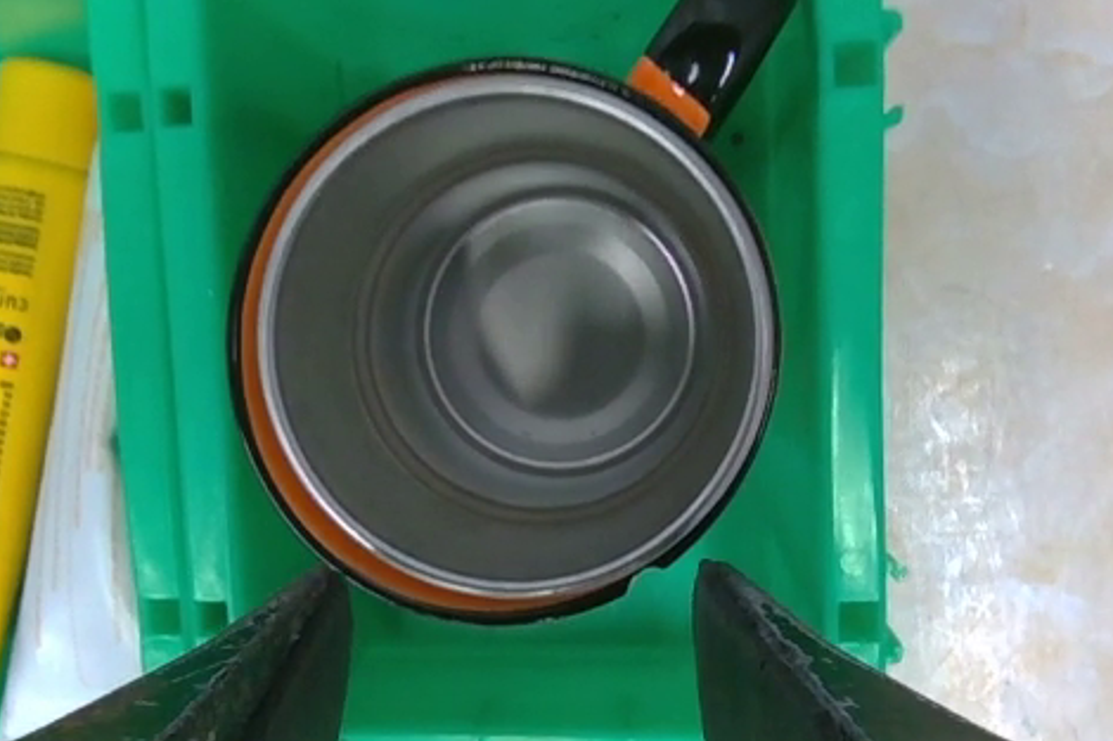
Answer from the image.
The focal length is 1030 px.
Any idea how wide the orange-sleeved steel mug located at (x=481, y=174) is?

8.1 centimetres

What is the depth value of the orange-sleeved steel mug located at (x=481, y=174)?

16.5 centimetres

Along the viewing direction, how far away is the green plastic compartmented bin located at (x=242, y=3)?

18.2 centimetres

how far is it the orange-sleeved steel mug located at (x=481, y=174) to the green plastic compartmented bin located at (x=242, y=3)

5.8 centimetres

